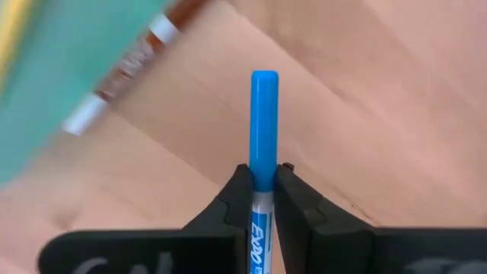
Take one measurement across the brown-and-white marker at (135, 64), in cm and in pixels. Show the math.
Actual size ~ 1.3 cm
Edges: (125, 54), (141, 70)
Size in pixels = sqrt((141 - 125)**2 + (70 - 54)**2) = 23 px
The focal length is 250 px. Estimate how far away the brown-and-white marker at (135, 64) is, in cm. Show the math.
Depth = focal length * actual size / size in pixels = 250 * 1.3 / 23 = 14.1 cm
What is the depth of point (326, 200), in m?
0.07
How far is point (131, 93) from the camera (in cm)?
15.1
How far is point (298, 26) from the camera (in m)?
0.14
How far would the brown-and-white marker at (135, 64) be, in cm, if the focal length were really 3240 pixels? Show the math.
Depth = focal length * actual size / size in pixels = 3240 * 1.3 / 23 = 183.1 cm
